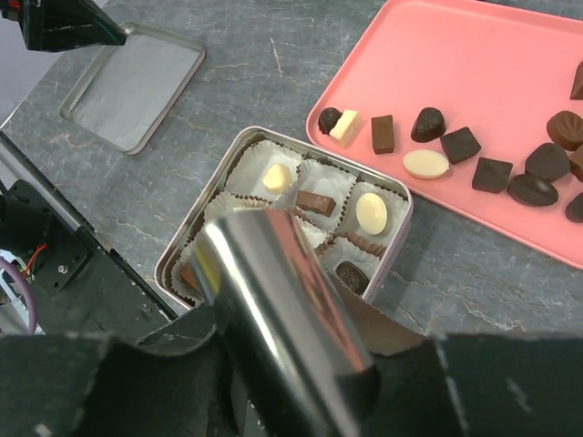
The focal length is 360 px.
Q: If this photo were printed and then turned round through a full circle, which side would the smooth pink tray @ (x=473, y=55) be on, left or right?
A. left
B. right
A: B. right
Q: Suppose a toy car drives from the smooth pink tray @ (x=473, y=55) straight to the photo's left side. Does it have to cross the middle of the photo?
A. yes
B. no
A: A. yes
